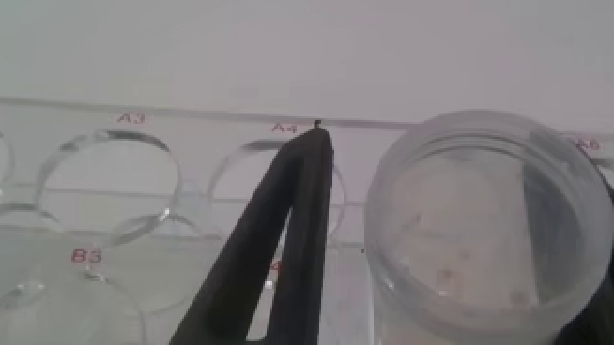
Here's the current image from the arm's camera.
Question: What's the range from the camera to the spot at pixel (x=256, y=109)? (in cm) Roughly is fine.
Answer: 23 centimeters

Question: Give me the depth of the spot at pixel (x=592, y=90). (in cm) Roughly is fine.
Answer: 24 centimeters

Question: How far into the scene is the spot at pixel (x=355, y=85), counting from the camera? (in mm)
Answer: 237 millimeters

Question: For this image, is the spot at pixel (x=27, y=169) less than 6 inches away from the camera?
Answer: Nope

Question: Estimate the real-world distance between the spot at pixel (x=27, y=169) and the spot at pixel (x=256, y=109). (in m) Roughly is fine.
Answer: 0.08 meters

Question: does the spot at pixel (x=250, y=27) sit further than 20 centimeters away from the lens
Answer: Yep

